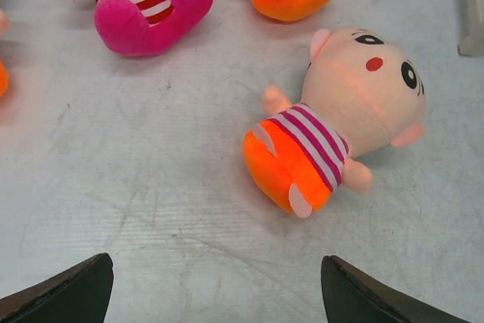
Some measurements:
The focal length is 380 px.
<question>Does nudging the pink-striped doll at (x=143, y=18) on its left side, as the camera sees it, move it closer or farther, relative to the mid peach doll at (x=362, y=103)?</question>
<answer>closer</answer>
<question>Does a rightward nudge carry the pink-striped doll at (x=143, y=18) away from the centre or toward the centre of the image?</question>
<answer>toward the centre</answer>
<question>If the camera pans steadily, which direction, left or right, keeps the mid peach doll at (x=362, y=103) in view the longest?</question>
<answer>right</answer>
